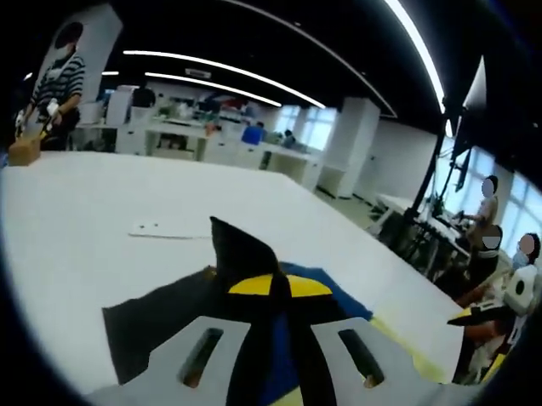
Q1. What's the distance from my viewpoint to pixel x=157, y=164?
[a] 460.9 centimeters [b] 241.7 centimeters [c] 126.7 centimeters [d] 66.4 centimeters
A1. [d] 66.4 centimeters

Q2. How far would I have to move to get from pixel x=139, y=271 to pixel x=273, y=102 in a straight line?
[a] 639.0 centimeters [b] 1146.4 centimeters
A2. [a] 639.0 centimeters

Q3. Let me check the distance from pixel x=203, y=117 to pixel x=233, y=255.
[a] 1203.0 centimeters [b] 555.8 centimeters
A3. [b] 555.8 centimeters

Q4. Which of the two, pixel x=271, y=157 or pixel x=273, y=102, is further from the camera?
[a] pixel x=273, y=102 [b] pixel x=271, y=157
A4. [a] pixel x=273, y=102

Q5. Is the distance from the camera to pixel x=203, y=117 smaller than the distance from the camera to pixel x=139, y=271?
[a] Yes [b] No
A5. [b] No

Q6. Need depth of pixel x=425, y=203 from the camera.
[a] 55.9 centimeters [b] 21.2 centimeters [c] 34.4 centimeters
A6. [a] 55.9 centimeters

